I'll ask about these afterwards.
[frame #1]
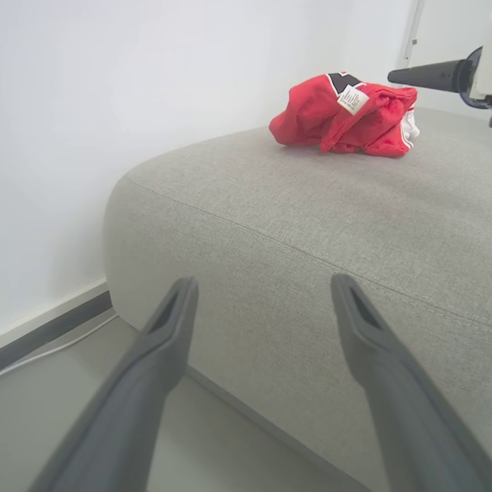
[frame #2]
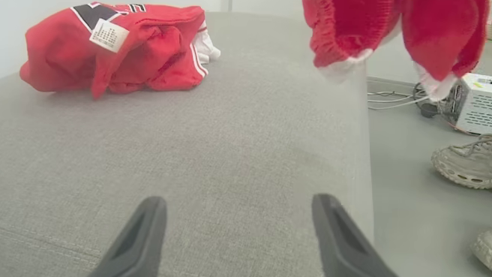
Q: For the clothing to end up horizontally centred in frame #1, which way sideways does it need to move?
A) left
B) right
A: A
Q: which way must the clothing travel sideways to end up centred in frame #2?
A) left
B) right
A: B
